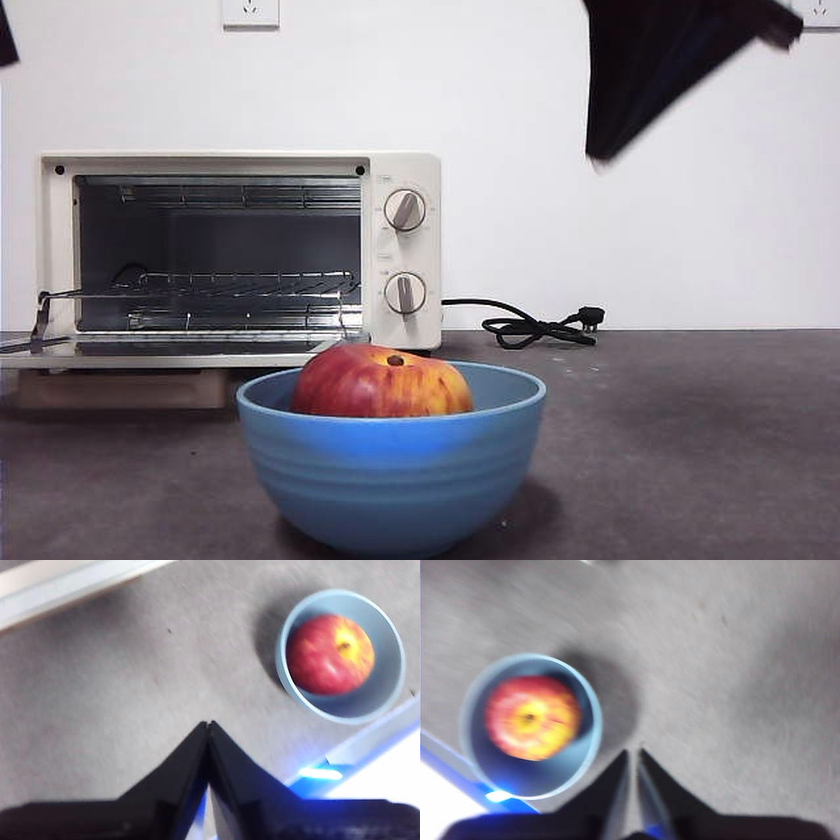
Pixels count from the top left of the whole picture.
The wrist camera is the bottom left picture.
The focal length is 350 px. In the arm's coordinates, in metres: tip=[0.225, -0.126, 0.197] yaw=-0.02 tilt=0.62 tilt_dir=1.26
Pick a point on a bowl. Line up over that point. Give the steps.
Bowl: pixel (386, 676)
Where the gripper would land: (167, 739)
Error right in the image ~ 0.197 m
Error up in the image ~ 0.056 m
Image right, in the arm's axes = (cos(yaw), sin(yaw)) = (cos(-0.02), sin(-0.02)) = (1.000, -0.020)
Image up, in the arm's axes = (-sin(yaw), cos(yaw)) = (0.020, 1.000)
Move = error right * image right + error up * image up = 0.197 * (1.000, -0.020) + 0.056 * (0.020, 1.000) = (0.198, 0.052) m
New position = tip + move = (0.225, -0.126) + (0.198, 0.052) = (0.423, -0.074) m
Distance to move = sqrt(0.198**2 + 0.052**2) = 0.205 m
Lined up before the move (within 0.02 m)? 0.205 >= 0.02, so no
